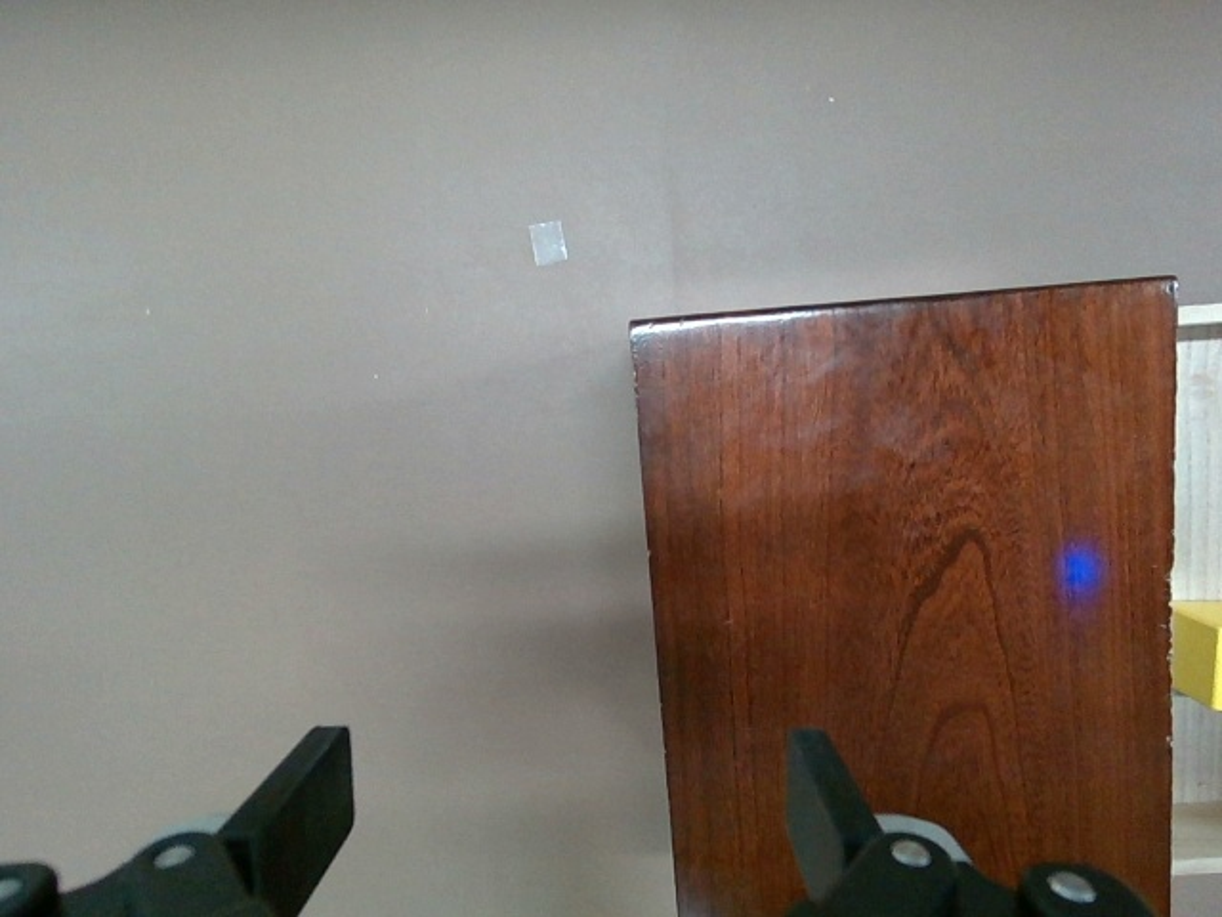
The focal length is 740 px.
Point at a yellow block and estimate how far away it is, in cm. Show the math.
Location: (1194, 619)
Edges: (1197, 602), (1197, 698)
Apparent span = 698 - 602 = 96 px
True span ≈ 5.5 cm
Depth = focal length · true span / apparent span = 740 · 5.5 / 96 = 42.4 cm
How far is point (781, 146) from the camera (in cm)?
53.3
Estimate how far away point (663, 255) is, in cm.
54.5
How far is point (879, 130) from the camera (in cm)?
53.0
